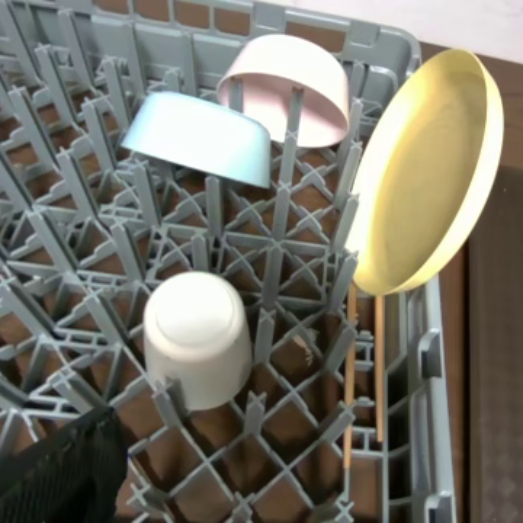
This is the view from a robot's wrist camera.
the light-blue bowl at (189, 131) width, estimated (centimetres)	5
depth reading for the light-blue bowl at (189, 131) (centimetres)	33
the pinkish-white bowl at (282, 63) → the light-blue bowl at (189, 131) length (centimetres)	9
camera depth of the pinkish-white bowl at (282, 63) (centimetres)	36
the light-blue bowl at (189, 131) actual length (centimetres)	10
